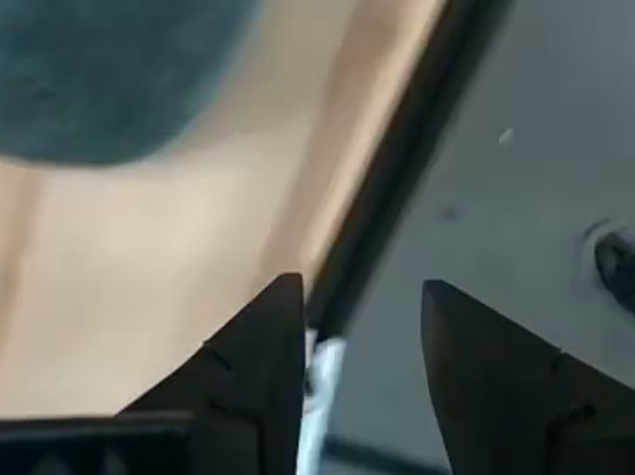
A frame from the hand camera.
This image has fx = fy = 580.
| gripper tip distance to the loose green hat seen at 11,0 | 15 cm |
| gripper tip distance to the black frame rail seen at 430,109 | 11 cm |
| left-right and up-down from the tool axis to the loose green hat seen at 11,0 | left: 10 cm; up: 5 cm |
